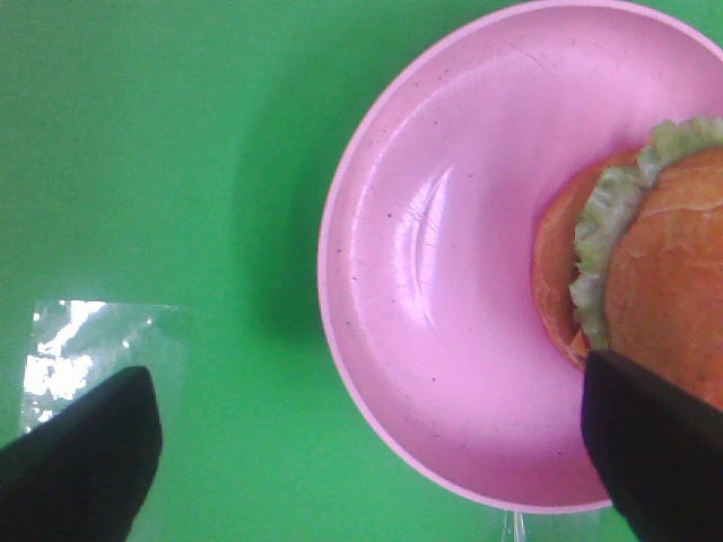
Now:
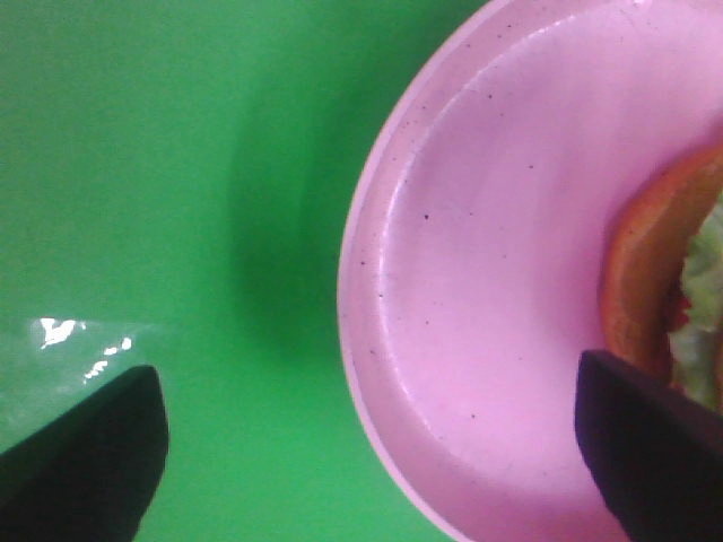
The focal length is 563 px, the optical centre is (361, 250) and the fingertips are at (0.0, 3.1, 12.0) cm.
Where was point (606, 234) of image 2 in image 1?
[532, 228]
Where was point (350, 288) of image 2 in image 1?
[328, 270]
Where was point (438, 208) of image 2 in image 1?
[399, 209]
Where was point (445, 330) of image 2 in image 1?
[407, 307]
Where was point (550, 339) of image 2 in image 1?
[493, 312]
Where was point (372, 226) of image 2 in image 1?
[345, 222]
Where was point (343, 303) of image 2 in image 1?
[323, 282]
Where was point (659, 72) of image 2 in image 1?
[566, 103]
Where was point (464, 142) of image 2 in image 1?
[417, 157]
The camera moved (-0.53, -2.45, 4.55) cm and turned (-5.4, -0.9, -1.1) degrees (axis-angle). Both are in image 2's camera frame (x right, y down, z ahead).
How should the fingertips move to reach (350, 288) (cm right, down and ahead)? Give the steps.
Match in image 1: (328, 270)
Lens distortion: small
Without the rotation = (328, 270) rotated by (5.4, 0.9, 1.1) degrees = (337, 216)
Disparity in y = 216 - 288 = -72 px
Pixels from centre = 216 - 250 = -34 px
Depth = (focal length · move down - pixels from centre · move ahead) / disparity = (563 · (-2.45) - (-34) · 4.55) / (-72) = (-1379.35 - (-154.7)) / (-72) = -1224.65 / (-72) = 17.0 cm
Right of the camera = (x - centre x) · depth / focal length = (350 - 361) · 17.0 / 563 = -0.3 cm
Down from the camera = (y - centre y) · depth / focal length = (288 - 250) · 17.0 / 563 = 1.1 cm
Offset = (right, down, depth) - fingertips = (-0.3, 1.1, 17.0) - (0.0, 3.1, 12.0) = (-0.3, -2.0, 5.0) cm
Is that point where the fingertips would close? no
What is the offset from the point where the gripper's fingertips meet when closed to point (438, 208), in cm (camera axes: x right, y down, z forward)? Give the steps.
Match in image 1: (399, 209)
Lens distortion: small
Without the rotation = (399, 209) rotated by (5.4, 0.9, 1.1) degrees = (410, 156)
Disparity in y = 156 - 208 = -52 px
Pixels from centre = 156 - 250 = -94 px
Depth = (focal length · move down - pixels from centre · move ahead) / disparity = (563 · (-2.45) - (-94) · 4.55) / (-52) = (-1379.35 - (-427.7)) / (-52) = -951.65 / (-52) = 18.3 cm
Right of the camera = (x - centre x) · depth / focal length = (438 - 361) · 18.3 / 563 = 2.5 cm
Down from the camera = (y - centre y) · depth / focal length = (208 - 250) · 18.3 / 563 = -1.4 cm
Offset = (right, down, depth) - fingertips = (2.5, -1.4, 18.3) - (0.0, 3.1, 12.0) = (2.5, -4.5, 6.3) cm
Is that point where the fingertips would close? no
